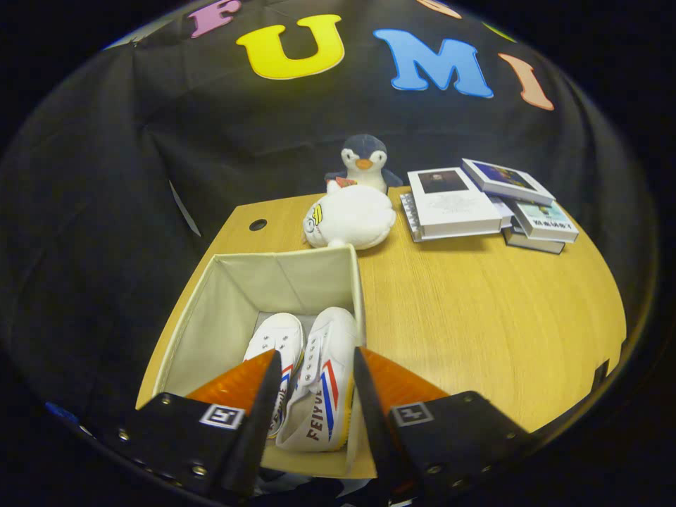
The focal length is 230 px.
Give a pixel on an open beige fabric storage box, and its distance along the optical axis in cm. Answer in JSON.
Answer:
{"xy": [227, 303], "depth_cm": 31.5}

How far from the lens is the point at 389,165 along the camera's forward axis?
715 mm

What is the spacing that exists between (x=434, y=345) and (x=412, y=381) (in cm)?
26.7

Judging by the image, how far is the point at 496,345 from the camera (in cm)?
28.1

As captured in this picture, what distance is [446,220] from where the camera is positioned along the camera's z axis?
0.398 meters

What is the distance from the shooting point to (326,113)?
1.922 ft

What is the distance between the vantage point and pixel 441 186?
49.7 centimetres

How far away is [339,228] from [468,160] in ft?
1.482

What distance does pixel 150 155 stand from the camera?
0.594m

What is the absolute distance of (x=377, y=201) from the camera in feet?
1.478

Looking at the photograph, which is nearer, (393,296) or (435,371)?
(435,371)

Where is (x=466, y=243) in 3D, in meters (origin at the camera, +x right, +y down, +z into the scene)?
(0.279, -0.028, 0.446)

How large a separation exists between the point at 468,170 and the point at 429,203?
0.672ft

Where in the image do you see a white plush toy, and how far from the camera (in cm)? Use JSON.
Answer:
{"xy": [350, 216], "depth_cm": 43.3}

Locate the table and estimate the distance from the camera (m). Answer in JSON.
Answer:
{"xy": [480, 316], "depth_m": 0.326}

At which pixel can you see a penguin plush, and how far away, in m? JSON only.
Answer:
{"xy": [364, 162], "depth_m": 0.472}

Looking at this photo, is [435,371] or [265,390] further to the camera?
[435,371]

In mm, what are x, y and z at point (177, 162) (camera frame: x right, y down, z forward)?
(-609, -421, 674)

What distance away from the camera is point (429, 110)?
543 mm

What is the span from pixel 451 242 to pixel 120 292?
40.67 inches

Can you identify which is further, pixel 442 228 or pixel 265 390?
pixel 442 228
